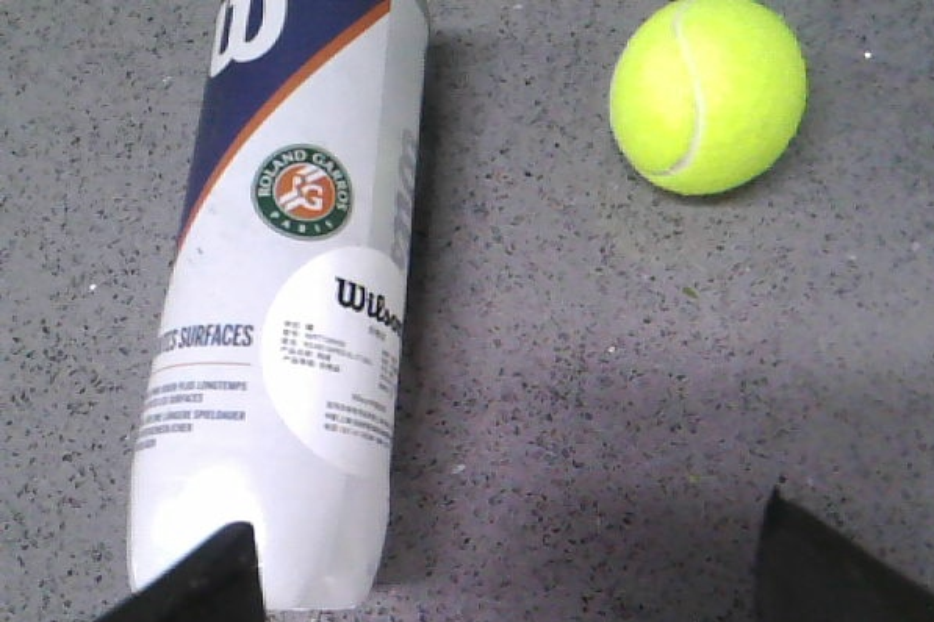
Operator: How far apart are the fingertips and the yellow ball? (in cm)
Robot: Approximately 18.9 centimetres
